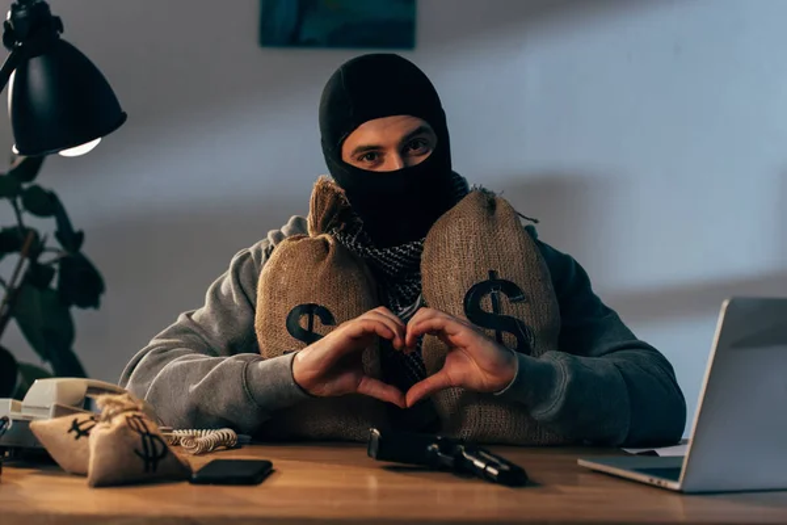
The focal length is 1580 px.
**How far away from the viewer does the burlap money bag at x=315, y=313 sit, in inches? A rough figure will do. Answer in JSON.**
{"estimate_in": 101}

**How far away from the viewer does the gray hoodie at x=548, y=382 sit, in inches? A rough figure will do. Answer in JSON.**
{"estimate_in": 95}

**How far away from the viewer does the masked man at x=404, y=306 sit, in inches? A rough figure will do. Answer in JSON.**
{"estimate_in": 108}

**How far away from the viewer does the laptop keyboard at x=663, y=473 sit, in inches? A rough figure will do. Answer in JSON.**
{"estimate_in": 81}

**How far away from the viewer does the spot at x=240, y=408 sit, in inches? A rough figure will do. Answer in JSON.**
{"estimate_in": 97}

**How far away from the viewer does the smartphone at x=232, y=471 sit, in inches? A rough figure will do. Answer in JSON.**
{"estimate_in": 79}

